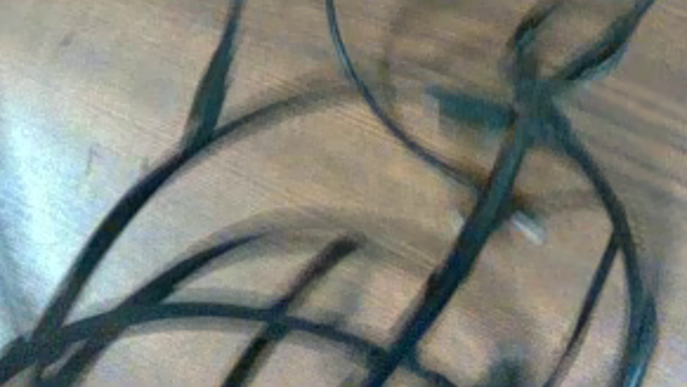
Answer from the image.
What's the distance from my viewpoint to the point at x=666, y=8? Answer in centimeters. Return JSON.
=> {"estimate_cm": 33.1}
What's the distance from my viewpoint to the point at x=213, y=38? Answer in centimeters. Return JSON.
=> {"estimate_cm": 37.1}
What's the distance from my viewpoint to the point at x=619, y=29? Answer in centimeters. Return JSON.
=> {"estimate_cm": 33.6}
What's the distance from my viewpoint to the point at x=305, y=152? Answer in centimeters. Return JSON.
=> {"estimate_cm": 36.5}
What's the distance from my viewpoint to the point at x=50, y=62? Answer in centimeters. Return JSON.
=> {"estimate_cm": 39.0}
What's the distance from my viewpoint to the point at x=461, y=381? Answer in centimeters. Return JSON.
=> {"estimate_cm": 35.8}
